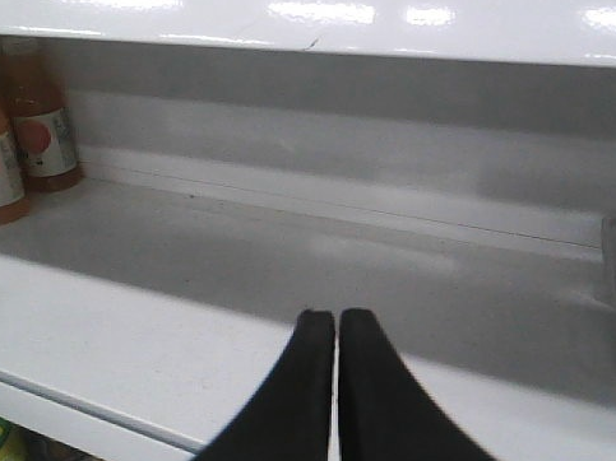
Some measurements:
If I'm looking through this camera, how far away is point (23, 404)? Use a full sentence. From the viewpoint of this photo, point (23, 404) is 526mm away.
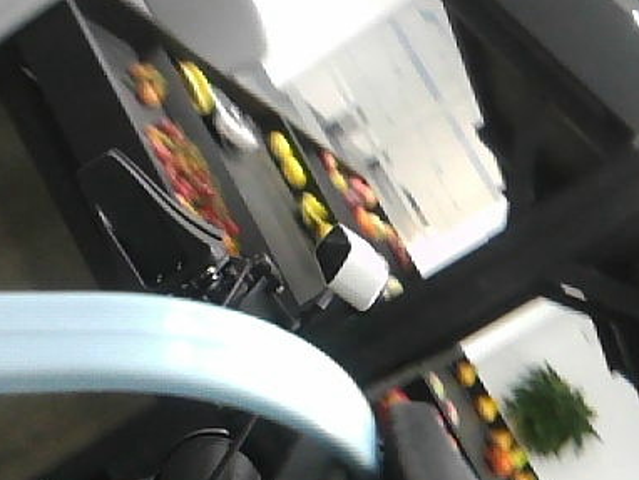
If I'm looking through this camera, how far away is point (213, 372)? Use a full sentence. From the viewpoint of this photo, point (213, 372) is 91mm away.
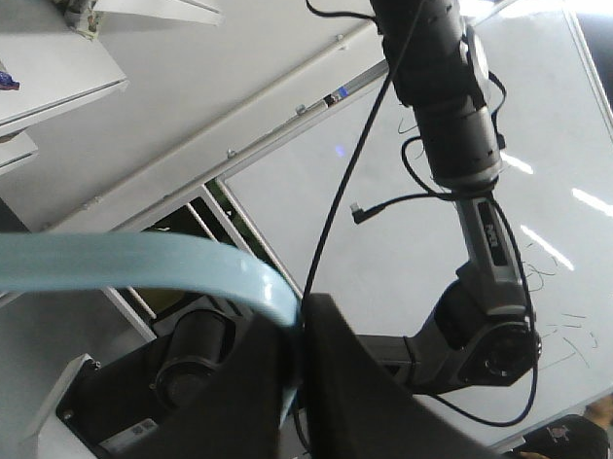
If I'm looking through this camera, how far away is point (549, 334)? Use a full sentence. From the viewpoint of this photo, point (549, 334) is 1325mm away.
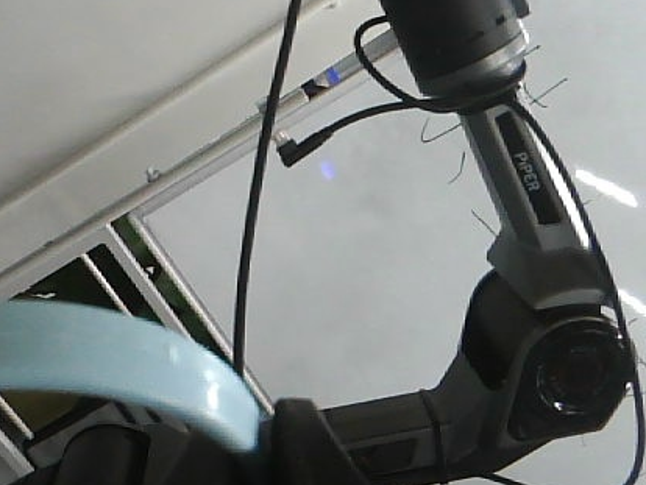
If I'm looking through this camera, how far away is point (365, 139)? Use a full sentence. From the viewpoint of this photo, point (365, 139) is 1146mm away.
